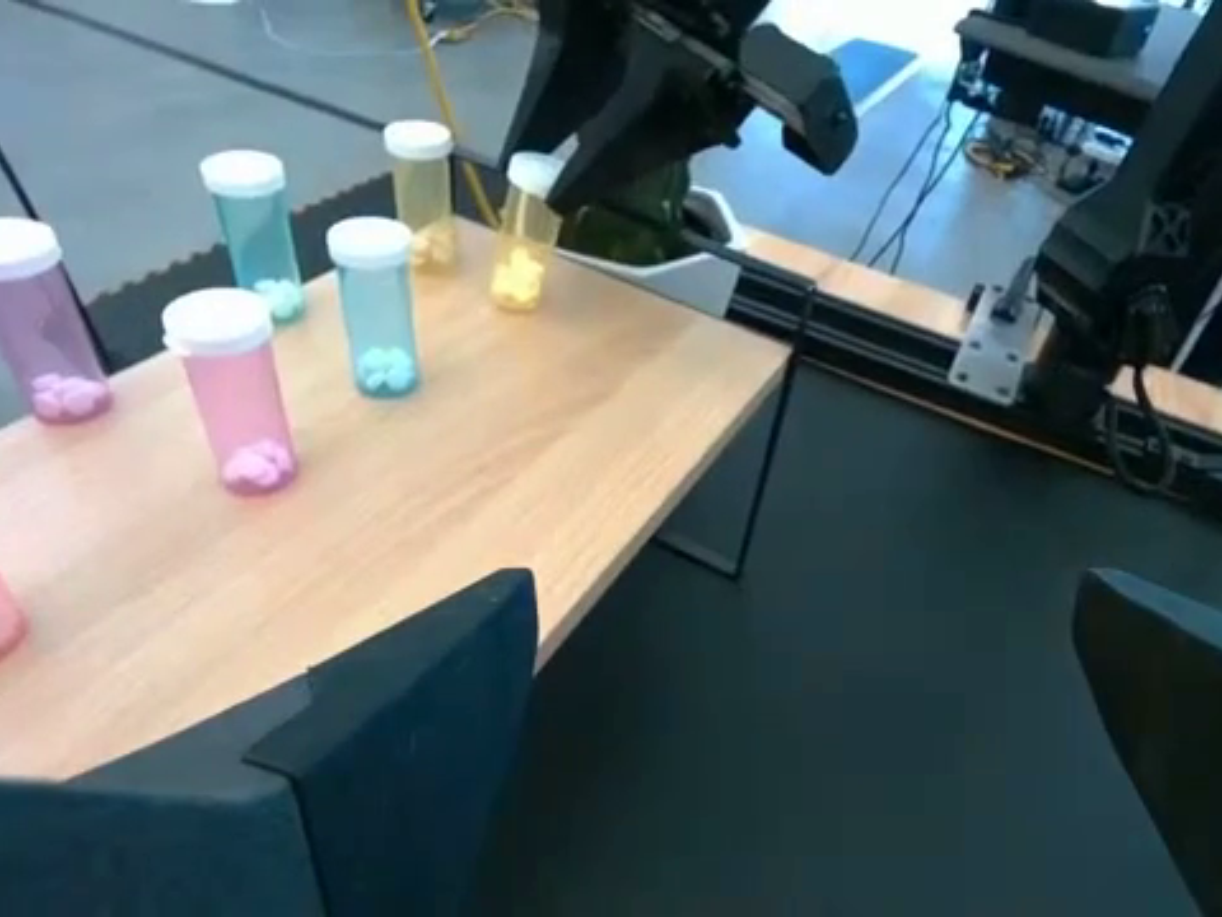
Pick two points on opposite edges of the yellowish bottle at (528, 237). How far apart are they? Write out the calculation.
Actual span ≈ 6.7 cm
Endpoints: (518, 308), (540, 154)
Span in the image = √((540 - 518)² + (308 - 154)²) = 156 px
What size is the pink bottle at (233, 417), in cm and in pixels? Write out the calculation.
Actual span ≈ 6.5 cm
Endpoints: (211, 288), (248, 496)
Span in the image = √((248 - 211)² + (496 - 288)²) = 211 px
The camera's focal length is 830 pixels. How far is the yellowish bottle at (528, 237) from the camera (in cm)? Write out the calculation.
Depth = focal length · actual span / span in the image = 830 · 6.7 / 156 = 35.6 cm
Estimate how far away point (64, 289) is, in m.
0.253
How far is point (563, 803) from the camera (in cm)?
35.1
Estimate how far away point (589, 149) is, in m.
0.313
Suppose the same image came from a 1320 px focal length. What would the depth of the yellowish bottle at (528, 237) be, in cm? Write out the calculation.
Depth = focal length · actual span / span in the image = 1320 · 6.7 / 156 = 56.7 cm
